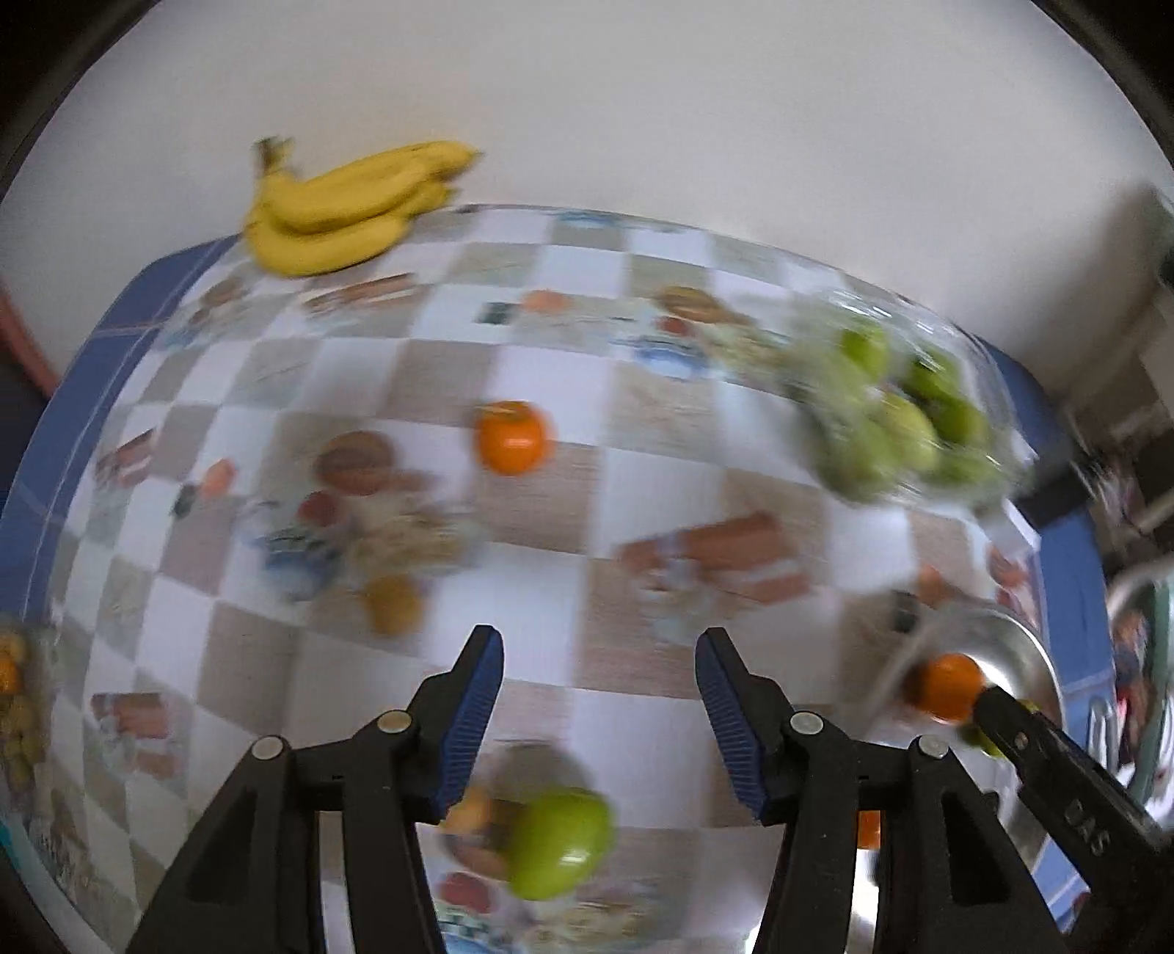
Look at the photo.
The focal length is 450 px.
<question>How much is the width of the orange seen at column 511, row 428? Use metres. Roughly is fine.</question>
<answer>0.03 metres</answer>
